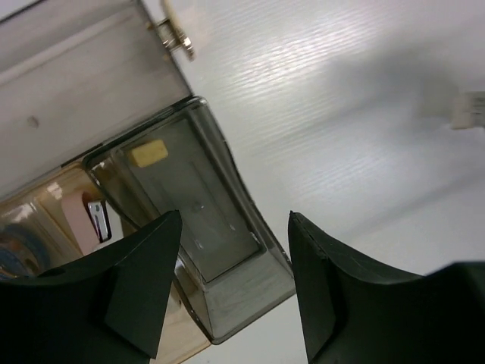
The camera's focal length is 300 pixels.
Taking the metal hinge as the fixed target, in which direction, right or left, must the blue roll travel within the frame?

right

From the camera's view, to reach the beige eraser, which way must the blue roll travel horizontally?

right

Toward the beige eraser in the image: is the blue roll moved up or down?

up

